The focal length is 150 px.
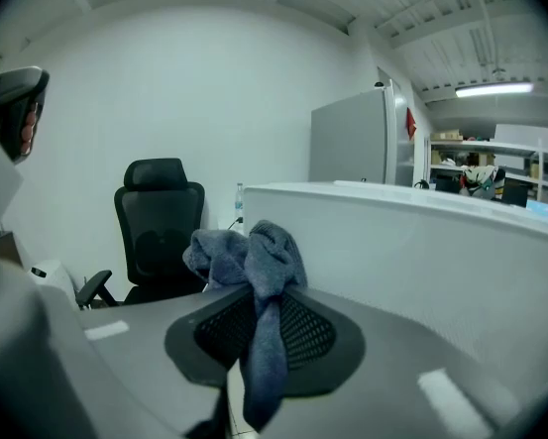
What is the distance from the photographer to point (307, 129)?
992 millimetres

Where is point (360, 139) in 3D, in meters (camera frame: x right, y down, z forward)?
(0.441, -0.403, 0.637)

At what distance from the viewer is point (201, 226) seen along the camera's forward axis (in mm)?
919

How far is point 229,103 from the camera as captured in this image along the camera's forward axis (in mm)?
764

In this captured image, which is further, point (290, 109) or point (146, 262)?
point (290, 109)

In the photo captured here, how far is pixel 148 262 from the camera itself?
0.681 meters

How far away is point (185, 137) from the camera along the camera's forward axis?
738 mm

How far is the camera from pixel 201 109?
2.360 ft

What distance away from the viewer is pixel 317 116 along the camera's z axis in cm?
82.7

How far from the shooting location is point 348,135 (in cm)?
68.6

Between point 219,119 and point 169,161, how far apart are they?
393 mm

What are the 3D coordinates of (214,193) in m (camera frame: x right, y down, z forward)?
(-0.376, -0.161, 0.894)

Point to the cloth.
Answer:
[253,256]

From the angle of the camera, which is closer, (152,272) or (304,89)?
(152,272)

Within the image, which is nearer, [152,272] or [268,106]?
[152,272]

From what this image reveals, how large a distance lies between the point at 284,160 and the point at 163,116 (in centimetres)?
84.3

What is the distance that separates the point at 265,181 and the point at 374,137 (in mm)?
694

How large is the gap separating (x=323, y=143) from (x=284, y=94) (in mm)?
473
